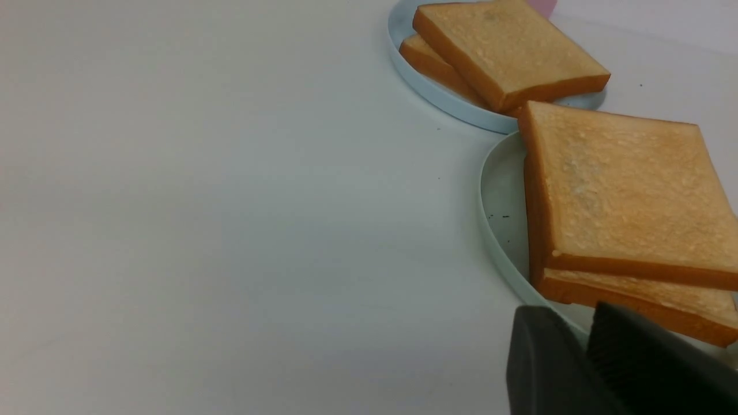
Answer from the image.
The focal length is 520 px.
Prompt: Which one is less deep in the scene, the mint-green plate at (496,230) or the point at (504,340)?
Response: The point at (504,340) is in front.

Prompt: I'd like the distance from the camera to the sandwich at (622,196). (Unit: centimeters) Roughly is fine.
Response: Approximately 28 cm.

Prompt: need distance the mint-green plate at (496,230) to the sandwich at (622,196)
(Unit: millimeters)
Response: I get 68 mm.

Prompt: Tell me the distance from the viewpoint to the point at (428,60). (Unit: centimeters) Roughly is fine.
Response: About 39 cm.

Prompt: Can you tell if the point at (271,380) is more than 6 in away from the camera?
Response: yes

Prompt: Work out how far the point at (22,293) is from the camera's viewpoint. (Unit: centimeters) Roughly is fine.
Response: It's about 21 cm away.

